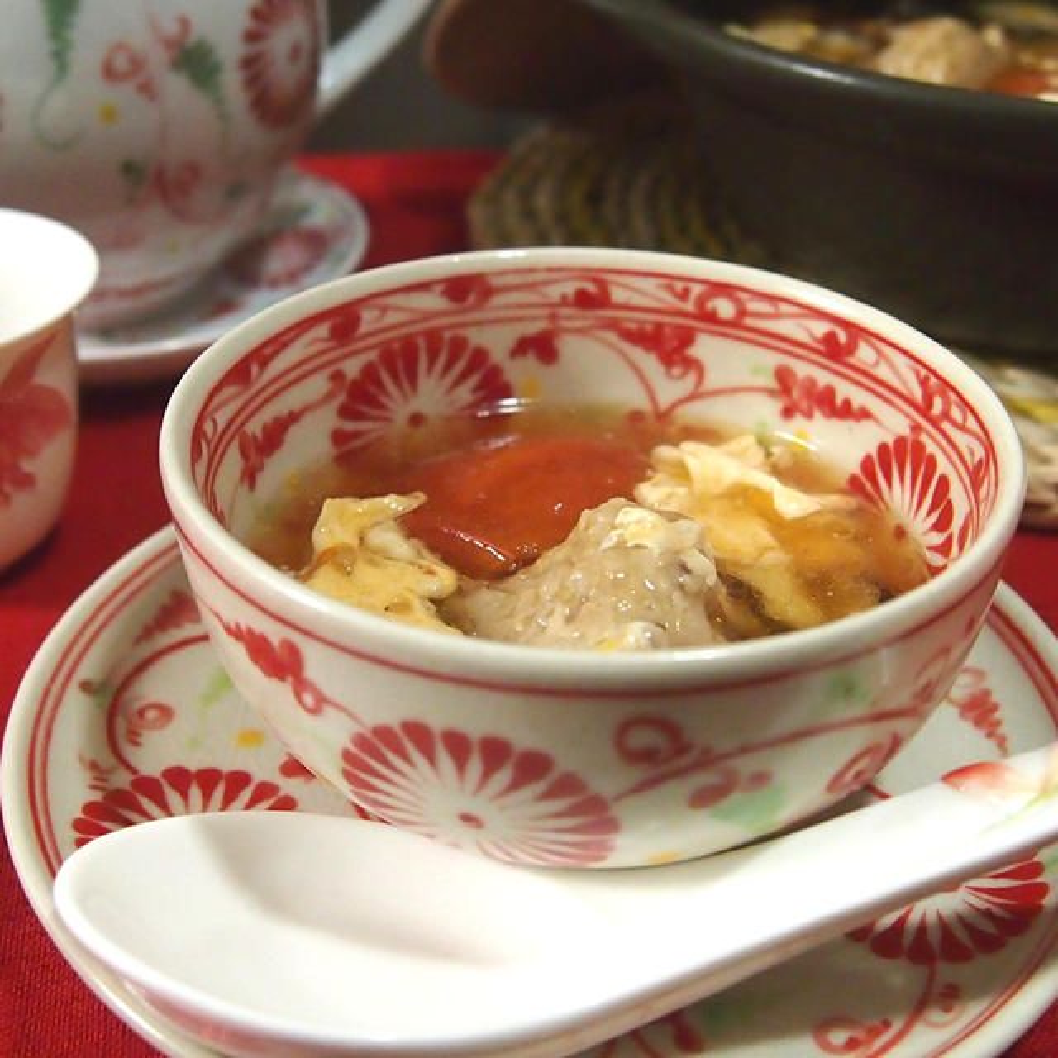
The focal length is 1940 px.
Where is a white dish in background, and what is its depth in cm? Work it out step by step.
Pixel: (240, 285)
Edges: (91, 384), (359, 205)
Span in pixels = sqrt((359 - 91)^2 + (384 - 205)^2) = 322 px
Physical span ≈ 7.2 cm
Distance = focal length * physical span / span in pixels = 1940 * 7.2 / 322 = 43.4 cm
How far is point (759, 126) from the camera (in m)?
0.376
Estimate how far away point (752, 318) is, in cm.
30.2
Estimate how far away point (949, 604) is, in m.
0.235
